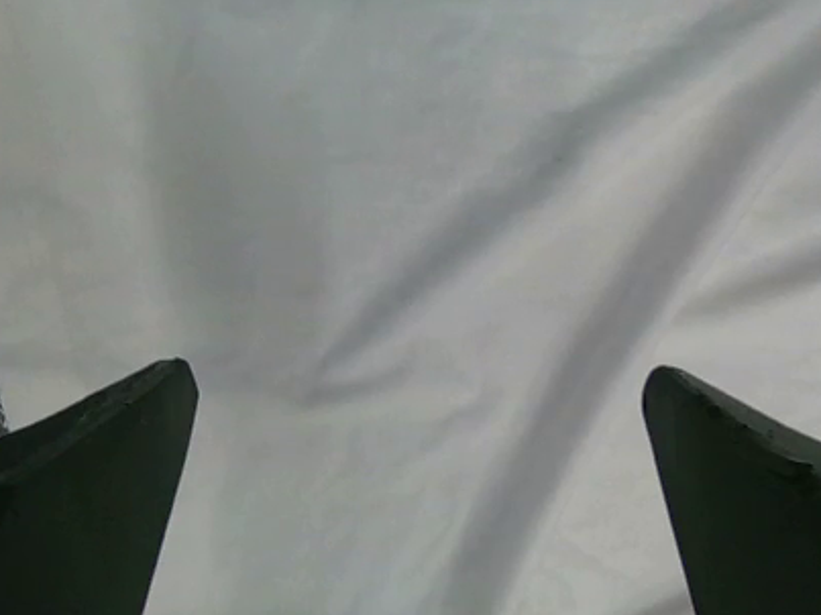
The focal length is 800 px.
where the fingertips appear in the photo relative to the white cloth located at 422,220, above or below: below
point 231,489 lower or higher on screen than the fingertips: lower
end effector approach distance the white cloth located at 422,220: 13.1 centimetres
